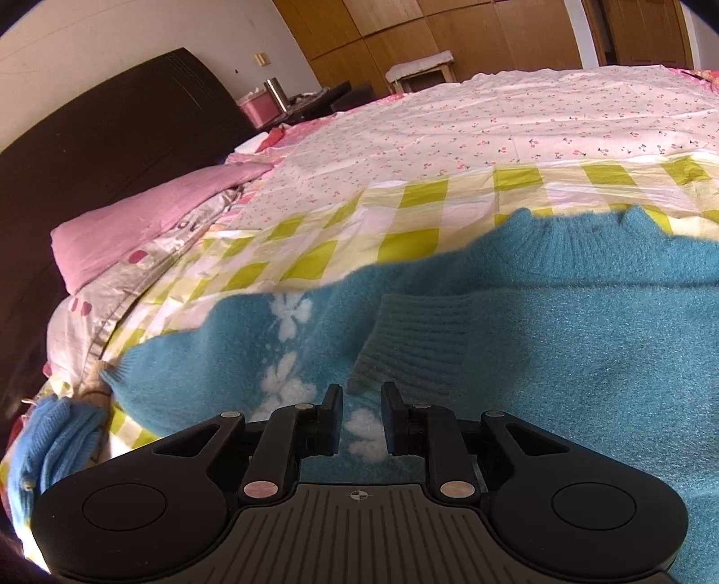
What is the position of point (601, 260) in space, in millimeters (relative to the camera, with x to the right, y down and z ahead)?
(166, -35, 186)

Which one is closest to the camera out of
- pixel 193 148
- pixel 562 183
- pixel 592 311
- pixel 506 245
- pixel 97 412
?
pixel 592 311

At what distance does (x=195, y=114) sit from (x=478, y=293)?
131.5cm

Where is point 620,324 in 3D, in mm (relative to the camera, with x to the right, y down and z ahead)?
(153, 7, 154)

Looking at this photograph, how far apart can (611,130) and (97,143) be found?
1.297m

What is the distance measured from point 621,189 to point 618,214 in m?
0.077

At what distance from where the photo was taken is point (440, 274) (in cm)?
23.9

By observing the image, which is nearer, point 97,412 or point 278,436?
point 278,436

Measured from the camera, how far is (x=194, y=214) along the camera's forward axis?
2.333ft

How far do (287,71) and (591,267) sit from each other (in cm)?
213.4

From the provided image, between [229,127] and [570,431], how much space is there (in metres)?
1.468

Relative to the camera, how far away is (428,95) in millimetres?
797

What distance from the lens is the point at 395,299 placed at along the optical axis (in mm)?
236

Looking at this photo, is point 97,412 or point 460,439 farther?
point 97,412

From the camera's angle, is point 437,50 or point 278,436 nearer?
point 278,436

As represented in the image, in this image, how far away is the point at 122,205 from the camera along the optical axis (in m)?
0.748

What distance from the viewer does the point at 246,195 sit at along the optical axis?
76.8cm

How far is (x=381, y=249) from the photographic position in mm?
320

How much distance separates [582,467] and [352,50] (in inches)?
90.66

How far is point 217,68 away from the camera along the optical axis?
1.206 m

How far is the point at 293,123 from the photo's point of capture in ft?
3.977

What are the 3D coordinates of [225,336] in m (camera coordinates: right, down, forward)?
(-0.118, 0.021, 0.276)

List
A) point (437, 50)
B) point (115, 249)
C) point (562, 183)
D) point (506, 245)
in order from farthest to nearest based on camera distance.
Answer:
point (437, 50), point (115, 249), point (562, 183), point (506, 245)
